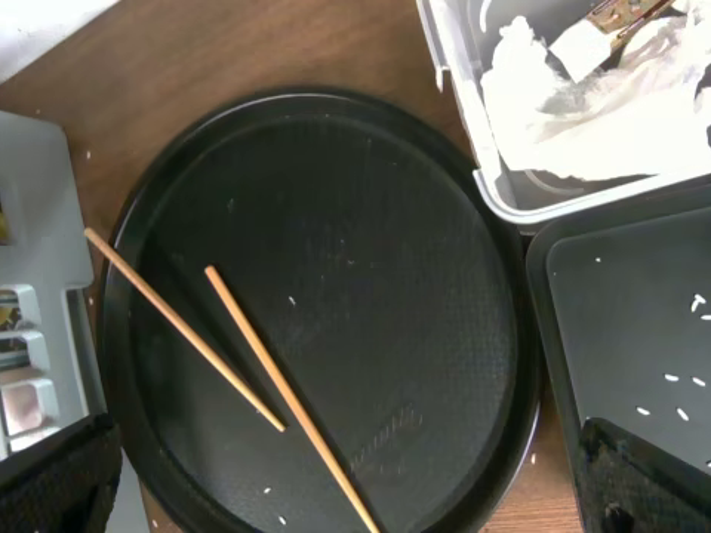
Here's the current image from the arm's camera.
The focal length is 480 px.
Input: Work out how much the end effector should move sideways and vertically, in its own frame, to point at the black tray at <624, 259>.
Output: 15.9 cm to the right / 4.0 cm down
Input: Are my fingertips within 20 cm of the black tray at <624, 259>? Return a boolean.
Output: false
